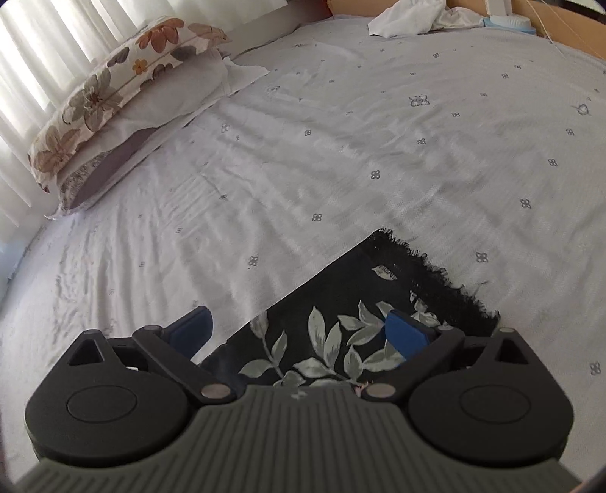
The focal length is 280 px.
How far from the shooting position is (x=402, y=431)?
4.2cm

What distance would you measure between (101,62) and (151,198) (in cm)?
62.4

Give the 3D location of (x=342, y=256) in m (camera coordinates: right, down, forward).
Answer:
(0.039, 0.014, 0.257)

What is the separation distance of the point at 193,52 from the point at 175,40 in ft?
0.226

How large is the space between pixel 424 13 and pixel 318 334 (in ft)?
2.588

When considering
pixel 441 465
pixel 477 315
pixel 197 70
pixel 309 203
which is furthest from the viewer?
pixel 197 70

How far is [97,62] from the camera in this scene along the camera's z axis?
0.734 m

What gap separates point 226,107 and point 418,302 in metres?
0.632

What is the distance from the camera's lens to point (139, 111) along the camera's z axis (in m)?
0.627

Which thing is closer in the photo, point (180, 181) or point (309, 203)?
point (309, 203)

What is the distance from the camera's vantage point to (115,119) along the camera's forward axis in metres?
0.602

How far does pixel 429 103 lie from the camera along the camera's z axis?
34.3 centimetres

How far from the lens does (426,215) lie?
245mm

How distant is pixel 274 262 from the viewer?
0.928ft

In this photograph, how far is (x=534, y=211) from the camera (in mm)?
195

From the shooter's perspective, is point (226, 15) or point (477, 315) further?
point (226, 15)

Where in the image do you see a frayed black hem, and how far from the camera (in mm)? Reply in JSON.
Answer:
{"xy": [428, 273], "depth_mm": 214}

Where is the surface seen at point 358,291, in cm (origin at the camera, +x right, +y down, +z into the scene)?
(4.8, 4.1, 23.0)

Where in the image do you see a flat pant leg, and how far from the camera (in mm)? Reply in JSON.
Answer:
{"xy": [341, 303], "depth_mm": 230}
